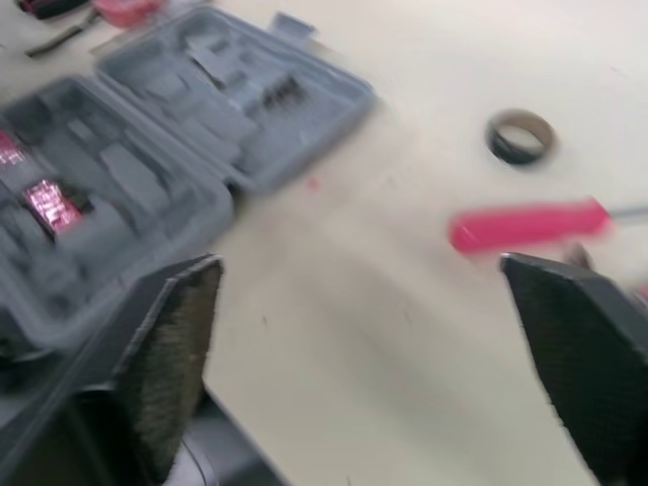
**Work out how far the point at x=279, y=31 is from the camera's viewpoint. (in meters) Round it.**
About 0.36 meters

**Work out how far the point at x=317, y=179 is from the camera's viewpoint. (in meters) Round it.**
About 0.26 meters

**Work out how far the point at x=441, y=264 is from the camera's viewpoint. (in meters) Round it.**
About 0.23 meters

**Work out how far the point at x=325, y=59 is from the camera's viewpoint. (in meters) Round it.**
About 0.35 meters

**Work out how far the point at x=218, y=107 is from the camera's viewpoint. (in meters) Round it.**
About 0.30 meters

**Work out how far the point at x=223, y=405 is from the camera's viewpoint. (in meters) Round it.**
About 0.19 meters

